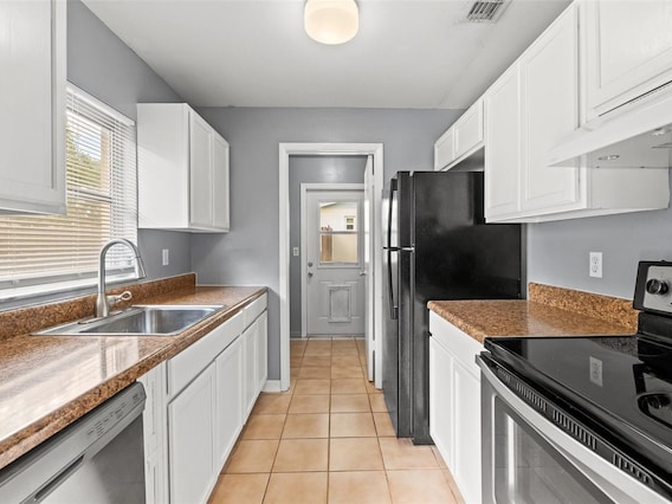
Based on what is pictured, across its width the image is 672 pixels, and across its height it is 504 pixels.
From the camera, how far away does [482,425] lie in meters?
1.38

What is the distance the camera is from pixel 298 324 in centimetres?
506

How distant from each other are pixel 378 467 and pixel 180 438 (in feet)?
3.85

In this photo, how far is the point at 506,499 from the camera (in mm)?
1168

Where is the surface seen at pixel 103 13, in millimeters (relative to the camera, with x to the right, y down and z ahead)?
(-1179, -1211, 1984)

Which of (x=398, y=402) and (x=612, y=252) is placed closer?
(x=612, y=252)

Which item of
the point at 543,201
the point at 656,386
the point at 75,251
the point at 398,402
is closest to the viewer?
the point at 656,386

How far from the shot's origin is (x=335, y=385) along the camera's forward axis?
3359 millimetres

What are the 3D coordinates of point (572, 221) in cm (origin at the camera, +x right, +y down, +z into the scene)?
(120, -15, 192)

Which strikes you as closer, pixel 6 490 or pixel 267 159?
pixel 6 490

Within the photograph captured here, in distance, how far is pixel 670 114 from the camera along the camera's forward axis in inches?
30.0

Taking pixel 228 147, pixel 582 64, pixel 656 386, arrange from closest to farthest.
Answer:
pixel 656 386 → pixel 582 64 → pixel 228 147

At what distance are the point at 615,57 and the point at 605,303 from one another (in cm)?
99

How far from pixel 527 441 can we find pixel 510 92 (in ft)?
5.08

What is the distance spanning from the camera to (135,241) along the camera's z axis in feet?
7.85

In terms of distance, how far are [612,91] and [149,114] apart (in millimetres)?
2382

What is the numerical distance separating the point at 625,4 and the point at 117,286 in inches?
99.2

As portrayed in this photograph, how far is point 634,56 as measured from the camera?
1108 mm

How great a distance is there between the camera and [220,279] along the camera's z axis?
10.8 ft

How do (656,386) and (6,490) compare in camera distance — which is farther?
(656,386)

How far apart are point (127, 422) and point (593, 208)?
1.65 metres

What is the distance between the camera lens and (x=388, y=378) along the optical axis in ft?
8.89

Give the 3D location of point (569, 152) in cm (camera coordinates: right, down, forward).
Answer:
(66, -28, 107)
